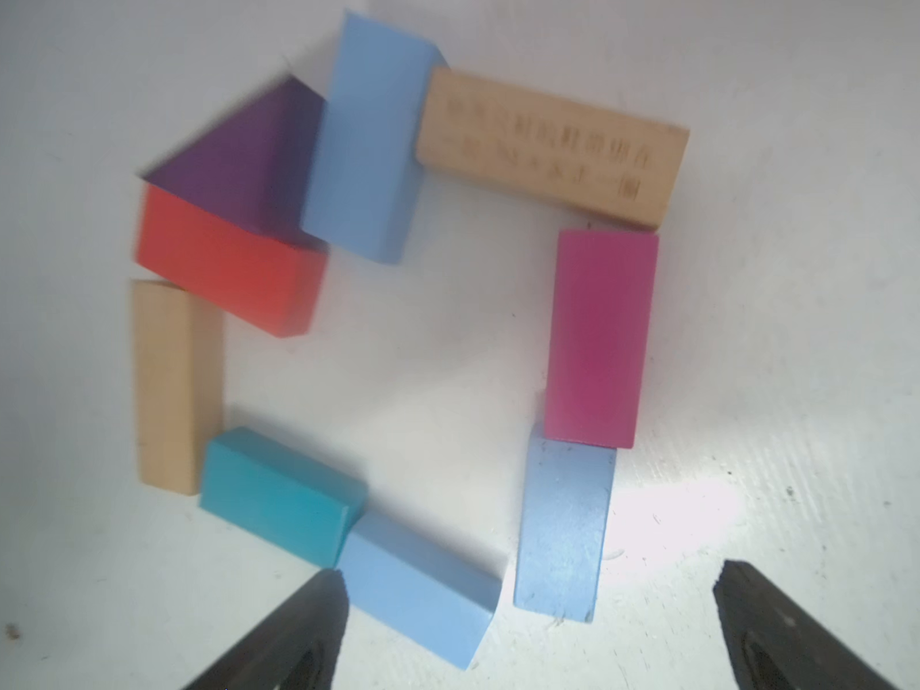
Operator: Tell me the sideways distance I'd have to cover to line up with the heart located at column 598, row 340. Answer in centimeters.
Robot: 2.6 centimeters to the right, roughly.
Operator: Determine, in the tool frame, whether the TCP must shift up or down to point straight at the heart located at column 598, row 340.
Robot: Go up.
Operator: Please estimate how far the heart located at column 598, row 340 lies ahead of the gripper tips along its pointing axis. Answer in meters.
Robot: Looks like 0.034 meters.
